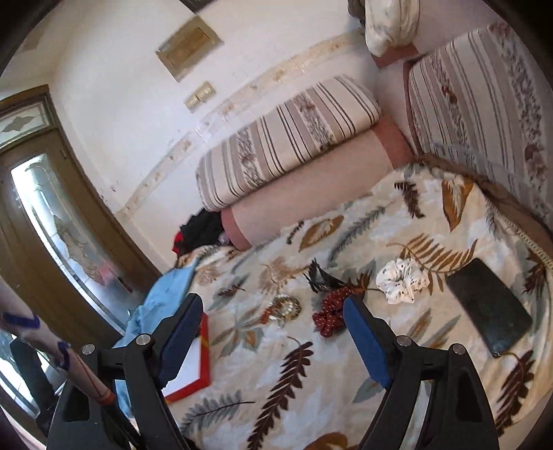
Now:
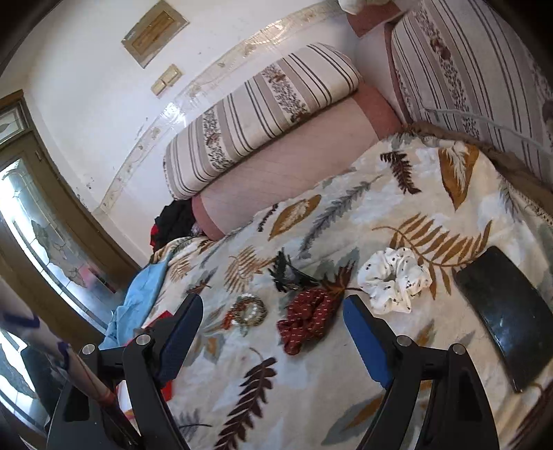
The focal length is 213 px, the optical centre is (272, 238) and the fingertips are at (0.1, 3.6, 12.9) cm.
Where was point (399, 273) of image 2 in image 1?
[406, 276]
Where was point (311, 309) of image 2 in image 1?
[341, 303]
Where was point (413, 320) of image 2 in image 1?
[415, 309]
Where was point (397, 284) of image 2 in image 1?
[404, 282]
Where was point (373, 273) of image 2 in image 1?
[388, 276]
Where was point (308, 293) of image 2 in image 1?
[338, 291]
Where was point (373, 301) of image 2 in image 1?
[388, 294]
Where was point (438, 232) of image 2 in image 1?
[436, 248]
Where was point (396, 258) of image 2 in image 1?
[404, 265]
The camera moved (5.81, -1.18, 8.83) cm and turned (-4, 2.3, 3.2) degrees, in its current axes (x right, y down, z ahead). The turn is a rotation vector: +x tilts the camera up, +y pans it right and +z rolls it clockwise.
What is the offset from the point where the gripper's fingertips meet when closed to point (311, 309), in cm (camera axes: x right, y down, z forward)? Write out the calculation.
Match in image 1: (341, 303)
Lens distortion: small
With the camera's turn undone = (341, 303) rotated by (4, -2.3, -3.2) degrees = (334, 283)
Shift in y = 283 − 309 = -26 px
Pixels from centre = 283 − 238 = 45 px
Depth = (focal length × move down − pixels from centre × move ahead) ÷ shift = (213 × (-1.18) − 45 × 8.83) ÷ (-26) = (-251.34 − 397.35) ÷ (-26) = -648.69 ÷ (-26) = 24.9 cm
Right of the camera ≈ 4.7 cm
Down from the camera ≈ 8.8 cm
From the fingertips = (right, down, depth) − fingertips = (4.7, 8.8, 24.9) − (0.1, 3.6, 12.9) = (4.6, 5.2, 12.0) cm
Is that point where the fingertips would close? no
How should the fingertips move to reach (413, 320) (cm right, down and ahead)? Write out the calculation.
Match in image 1: (415, 309)
Lens distortion: noticeable, but triangulation still works here
With the camera's turn undone = (415, 309) rotated by (4, -2.3, -3.2) degrees = (404, 284)
Shift in y = 284 − 320 = -36 px
Pixels from centre = 284 − 238 = 46 px
Depth = (focal length × move down − pixels from centre × move ahead) ÷ shift = (213 × (-1.18) − 46 × 8.83) ÷ (-36) = (-251.34 − 406.18) ÷ (-36) = -657.52 ÷ (-36) = 18.3 cm
Right of the camera ≈ 15.5 cm
Down from the camera ≈ 8.9 cm
From the fingertips = (right, down, depth) − fingertips = (15.5, 8.9, 18.3) − (0.1, 3.6, 12.9) = (15.4, 5.3, 5.4) cm
Is that point where the fingertips would close? no
